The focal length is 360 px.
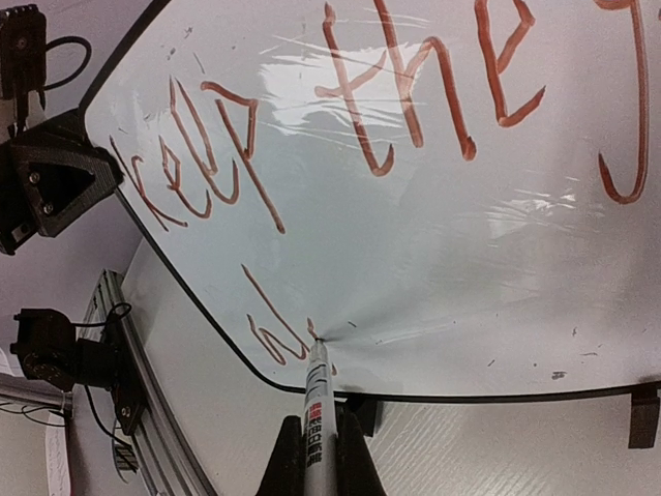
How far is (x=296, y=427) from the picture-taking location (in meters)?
0.083

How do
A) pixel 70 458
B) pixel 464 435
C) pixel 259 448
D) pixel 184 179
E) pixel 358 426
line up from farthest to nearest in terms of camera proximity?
pixel 70 458 → pixel 259 448 → pixel 464 435 → pixel 184 179 → pixel 358 426

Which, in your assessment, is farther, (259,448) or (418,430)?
(259,448)

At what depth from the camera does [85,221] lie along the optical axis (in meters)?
0.482

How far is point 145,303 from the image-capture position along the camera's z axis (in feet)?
1.477

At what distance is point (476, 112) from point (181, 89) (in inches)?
3.84

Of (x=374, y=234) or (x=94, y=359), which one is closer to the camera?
(x=374, y=234)

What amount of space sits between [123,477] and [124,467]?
0.055ft

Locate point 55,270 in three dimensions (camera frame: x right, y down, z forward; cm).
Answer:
(-46.7, 3.9, 48.1)

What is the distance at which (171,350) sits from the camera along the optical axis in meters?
0.371

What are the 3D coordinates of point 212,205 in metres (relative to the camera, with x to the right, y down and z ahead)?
(-0.049, -0.018, 0.142)

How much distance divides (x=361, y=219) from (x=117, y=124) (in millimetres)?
118

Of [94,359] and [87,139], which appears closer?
[87,139]

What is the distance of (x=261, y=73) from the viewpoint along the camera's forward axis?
0.097 metres

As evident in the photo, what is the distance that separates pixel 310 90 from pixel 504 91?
0.053m

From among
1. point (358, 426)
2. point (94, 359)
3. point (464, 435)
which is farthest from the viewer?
point (94, 359)

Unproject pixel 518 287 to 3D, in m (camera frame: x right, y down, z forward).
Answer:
(0.062, 0.013, 0.106)

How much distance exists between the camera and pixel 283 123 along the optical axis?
0.105 m

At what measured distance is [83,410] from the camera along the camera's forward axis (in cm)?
49.6

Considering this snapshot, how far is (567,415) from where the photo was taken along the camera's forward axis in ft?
0.447

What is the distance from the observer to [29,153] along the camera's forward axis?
0.142m

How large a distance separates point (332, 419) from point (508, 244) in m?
0.074

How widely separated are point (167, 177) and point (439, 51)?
12.1 cm
